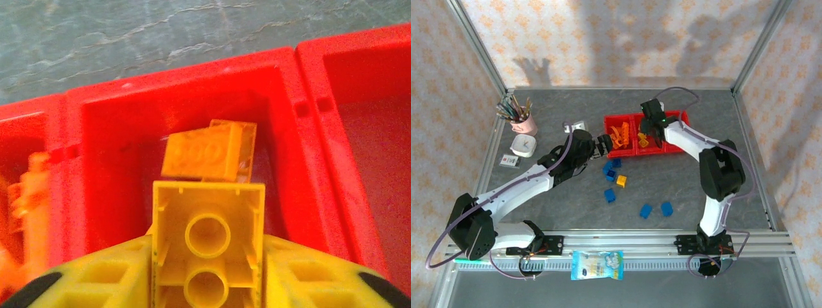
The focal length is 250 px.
I'd like the distance from the camera to the yellow brick @ (209, 238). Give it in centimetres. Roughly is fine.
Roughly 8 centimetres.
Where along the depth axis is pixel (268, 195), counting from the camera in centimetres? Roughly is fine.
That's 18 centimetres.
Along the viewing direction, how far away is pixel (139, 34) in centimetres? Roughly is fine.
Estimated at 23 centimetres.
what depth is pixel (34, 204) at
Give it in centimetres. Roughly is fine.
It's 13 centimetres away.
Pixel (151, 94) vs pixel (88, 260): is the first one nearer the camera? Write 1 for yes and 0 for no.
0
Estimate the distance from the camera to pixel (57, 76). Give it in centimetres. Roughly is fine.
23 centimetres, roughly.
Work out how far pixel (62, 51) is from the camera's viewpoint. Give it in centimetres. Roughly is fine.
Approximately 23 centimetres.
In the actual world, the yellow brick @ (209, 238) is how far from pixel (62, 51) in centimetres? Roughly is fine.
About 24 centimetres.
